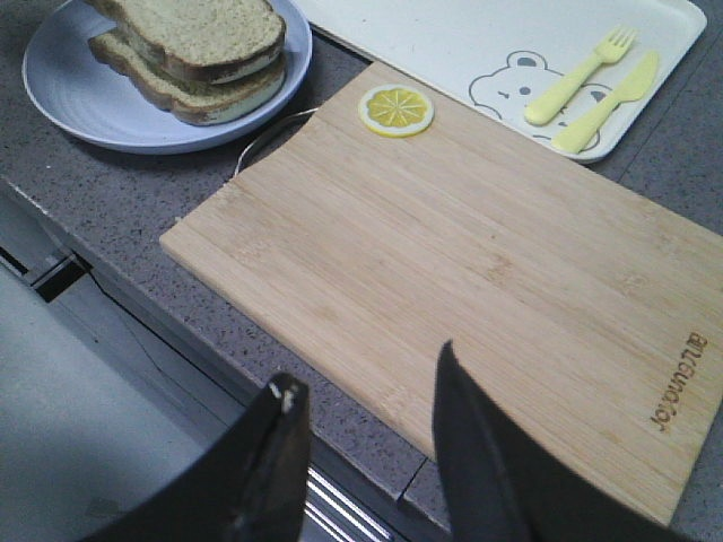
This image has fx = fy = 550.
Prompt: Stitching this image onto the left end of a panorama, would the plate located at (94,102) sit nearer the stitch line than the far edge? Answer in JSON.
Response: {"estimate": "no"}

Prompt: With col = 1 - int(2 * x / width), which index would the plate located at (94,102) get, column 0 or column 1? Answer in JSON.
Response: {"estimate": "column 1"}

